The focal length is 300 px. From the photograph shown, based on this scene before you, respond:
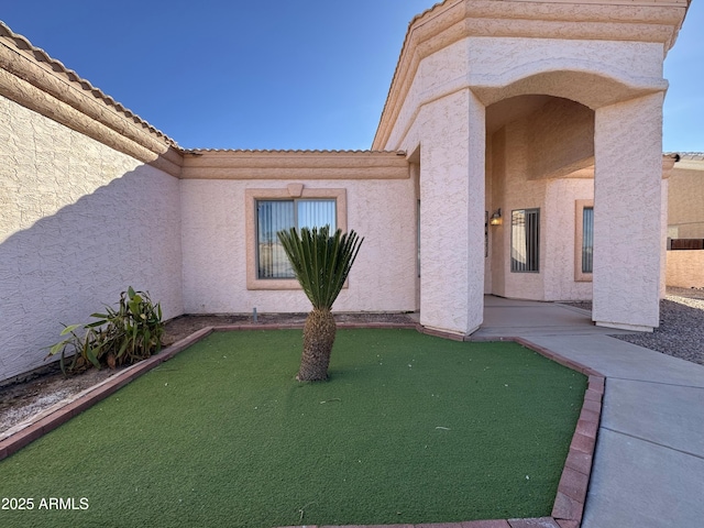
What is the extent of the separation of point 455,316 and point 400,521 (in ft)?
13.8

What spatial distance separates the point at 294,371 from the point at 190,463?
197 cm

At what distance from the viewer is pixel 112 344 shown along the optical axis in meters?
4.42

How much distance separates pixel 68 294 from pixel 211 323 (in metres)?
2.79

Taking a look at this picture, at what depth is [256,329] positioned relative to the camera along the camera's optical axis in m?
6.48

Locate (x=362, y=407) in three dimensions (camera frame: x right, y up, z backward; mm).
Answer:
(113, -1558, -3211)

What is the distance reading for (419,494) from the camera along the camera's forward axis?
6.65 feet

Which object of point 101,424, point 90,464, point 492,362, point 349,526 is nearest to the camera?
point 349,526

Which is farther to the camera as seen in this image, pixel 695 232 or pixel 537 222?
pixel 695 232

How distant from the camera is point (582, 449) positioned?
2.42 meters

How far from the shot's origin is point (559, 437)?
266cm

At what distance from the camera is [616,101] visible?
595 centimetres

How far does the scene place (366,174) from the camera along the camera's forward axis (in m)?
7.67

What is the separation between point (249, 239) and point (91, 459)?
5778mm

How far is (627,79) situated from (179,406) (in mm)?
8876

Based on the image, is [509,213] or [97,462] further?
[509,213]

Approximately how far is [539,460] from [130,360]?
528 cm

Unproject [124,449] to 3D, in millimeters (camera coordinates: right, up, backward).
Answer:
(-1942, -1584, -2529)

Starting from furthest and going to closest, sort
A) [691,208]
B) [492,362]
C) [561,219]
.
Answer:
1. [691,208]
2. [561,219]
3. [492,362]

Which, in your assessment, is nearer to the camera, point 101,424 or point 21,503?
point 21,503

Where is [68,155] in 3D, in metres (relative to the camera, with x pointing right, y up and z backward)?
(-4.40, 1.68, -4.60)

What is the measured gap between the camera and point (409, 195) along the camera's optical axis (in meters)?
7.79

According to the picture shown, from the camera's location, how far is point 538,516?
6.11 ft
